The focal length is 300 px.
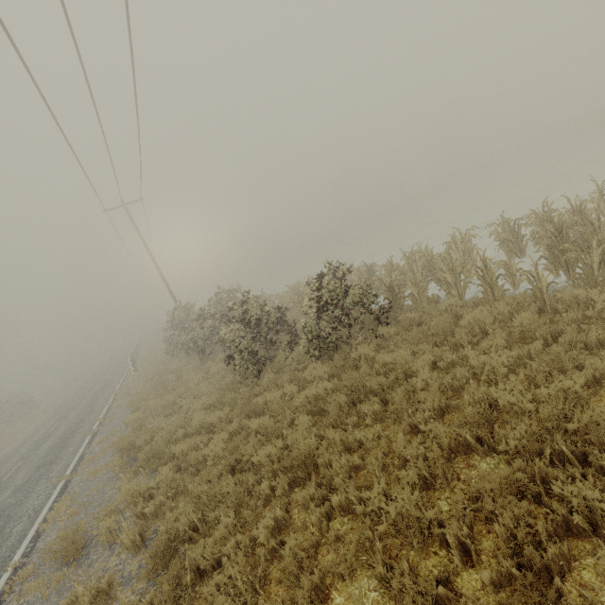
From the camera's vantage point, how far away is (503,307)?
6.77 m

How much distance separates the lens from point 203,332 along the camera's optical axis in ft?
53.9

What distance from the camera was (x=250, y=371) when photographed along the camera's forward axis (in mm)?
10273

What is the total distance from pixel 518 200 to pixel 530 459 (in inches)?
876

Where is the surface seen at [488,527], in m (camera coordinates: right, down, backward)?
(2.15, 2.59, -3.50)

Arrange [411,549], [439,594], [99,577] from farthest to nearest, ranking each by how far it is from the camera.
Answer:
[99,577] > [411,549] > [439,594]

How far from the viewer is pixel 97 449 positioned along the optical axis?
473 inches

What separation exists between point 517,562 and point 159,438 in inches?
349

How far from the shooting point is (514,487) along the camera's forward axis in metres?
3.79

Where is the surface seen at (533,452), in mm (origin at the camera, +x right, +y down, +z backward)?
(2946, 1910, -3855)

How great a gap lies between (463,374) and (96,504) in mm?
9630

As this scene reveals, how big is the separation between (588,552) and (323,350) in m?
7.00

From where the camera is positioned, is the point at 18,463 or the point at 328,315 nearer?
the point at 328,315

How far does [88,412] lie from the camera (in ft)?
61.1

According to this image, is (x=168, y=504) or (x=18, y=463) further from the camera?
(x=18, y=463)

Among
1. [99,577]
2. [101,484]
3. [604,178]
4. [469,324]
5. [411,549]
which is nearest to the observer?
[411,549]

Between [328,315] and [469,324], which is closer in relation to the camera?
[469,324]

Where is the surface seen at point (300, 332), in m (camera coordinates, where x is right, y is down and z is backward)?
(-0.10, 1.31, -13.34)

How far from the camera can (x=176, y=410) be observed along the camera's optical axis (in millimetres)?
11852

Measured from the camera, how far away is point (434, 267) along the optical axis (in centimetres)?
1147
